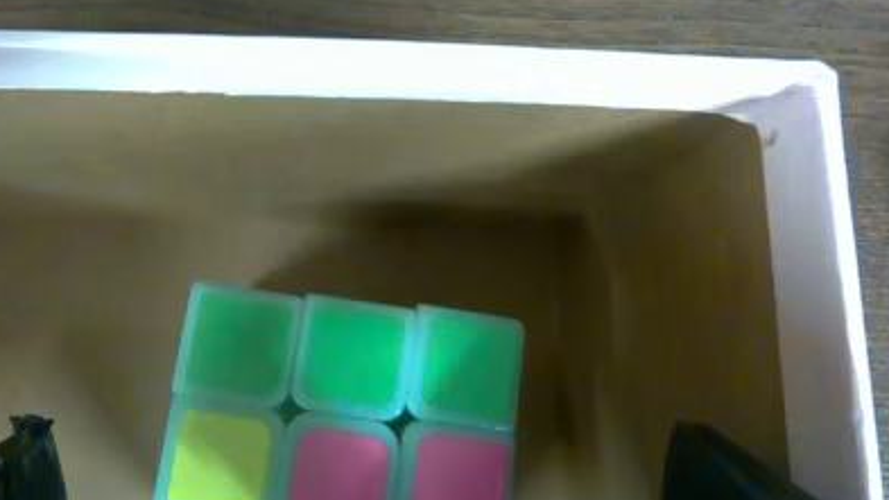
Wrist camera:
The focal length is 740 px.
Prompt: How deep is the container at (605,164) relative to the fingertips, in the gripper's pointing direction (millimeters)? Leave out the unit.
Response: 42

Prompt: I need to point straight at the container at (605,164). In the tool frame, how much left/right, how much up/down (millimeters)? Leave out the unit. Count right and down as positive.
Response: 43, -26

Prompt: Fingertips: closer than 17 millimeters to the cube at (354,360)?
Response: no

